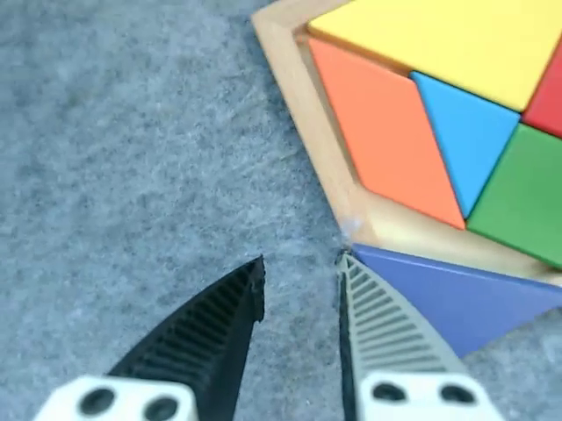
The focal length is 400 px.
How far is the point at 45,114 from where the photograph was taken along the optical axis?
0.143 meters

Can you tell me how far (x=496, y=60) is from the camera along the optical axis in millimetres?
121

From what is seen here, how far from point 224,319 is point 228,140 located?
65 mm

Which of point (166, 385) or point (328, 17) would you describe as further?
point (328, 17)

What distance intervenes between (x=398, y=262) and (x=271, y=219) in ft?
0.149

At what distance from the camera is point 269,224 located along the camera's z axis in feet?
0.465

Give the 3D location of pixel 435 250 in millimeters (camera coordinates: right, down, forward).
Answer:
(51, 14, 135)

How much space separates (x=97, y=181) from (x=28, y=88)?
41 millimetres

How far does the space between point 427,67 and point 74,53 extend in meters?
0.120

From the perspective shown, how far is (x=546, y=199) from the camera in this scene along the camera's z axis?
12.5cm

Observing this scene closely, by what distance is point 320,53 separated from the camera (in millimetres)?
126

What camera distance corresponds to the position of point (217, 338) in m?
0.095

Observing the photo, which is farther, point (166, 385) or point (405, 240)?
point (405, 240)

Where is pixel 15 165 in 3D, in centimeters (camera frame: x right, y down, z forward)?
(-9.9, -1.6, 14.6)

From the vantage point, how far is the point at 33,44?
0.141m

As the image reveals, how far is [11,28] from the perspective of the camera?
0.461 feet

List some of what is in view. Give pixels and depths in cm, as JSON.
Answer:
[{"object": "purple triangle", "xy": [457, 295], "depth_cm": 13.0}]

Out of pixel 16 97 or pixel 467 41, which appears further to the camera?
pixel 16 97
